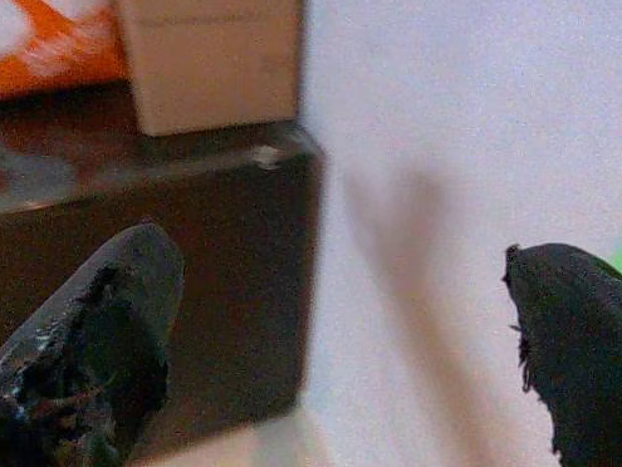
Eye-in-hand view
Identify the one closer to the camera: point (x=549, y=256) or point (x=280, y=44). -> point (x=549, y=256)
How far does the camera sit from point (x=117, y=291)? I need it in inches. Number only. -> 3
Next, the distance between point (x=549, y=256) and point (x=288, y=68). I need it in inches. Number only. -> 20
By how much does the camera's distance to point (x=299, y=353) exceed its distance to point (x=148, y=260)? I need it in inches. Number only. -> 29
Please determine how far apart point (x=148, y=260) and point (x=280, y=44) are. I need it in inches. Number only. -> 19
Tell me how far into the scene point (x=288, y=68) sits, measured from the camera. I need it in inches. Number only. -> 22
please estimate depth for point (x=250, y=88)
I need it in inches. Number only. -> 22
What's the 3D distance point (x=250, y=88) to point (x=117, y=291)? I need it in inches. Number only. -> 20
